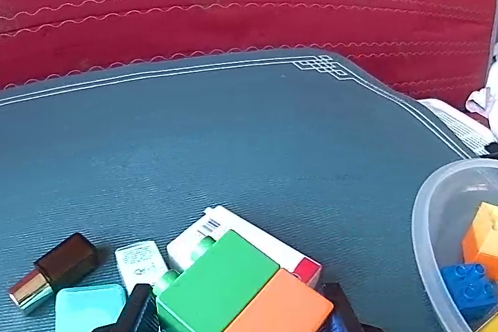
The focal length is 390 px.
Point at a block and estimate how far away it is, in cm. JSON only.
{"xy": [220, 283], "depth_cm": 10.7}
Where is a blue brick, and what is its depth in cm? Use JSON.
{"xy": [469, 285], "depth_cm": 20.1}
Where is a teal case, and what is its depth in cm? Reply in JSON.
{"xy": [81, 308], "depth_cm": 19.1}
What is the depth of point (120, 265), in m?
0.207
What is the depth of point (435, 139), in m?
0.389
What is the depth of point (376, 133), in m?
0.388
